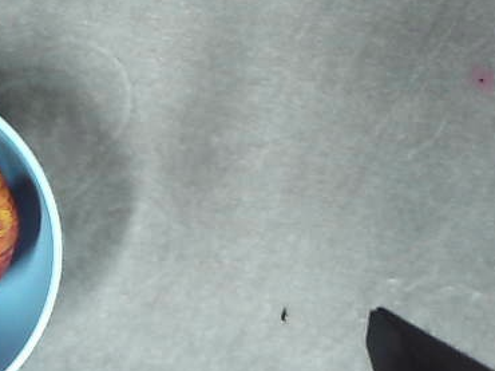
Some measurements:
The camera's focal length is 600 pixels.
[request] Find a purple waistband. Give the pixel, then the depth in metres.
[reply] can't see any purple waistband
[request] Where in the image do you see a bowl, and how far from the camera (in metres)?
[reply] (26,319), 0.21 m
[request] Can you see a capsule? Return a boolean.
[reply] false
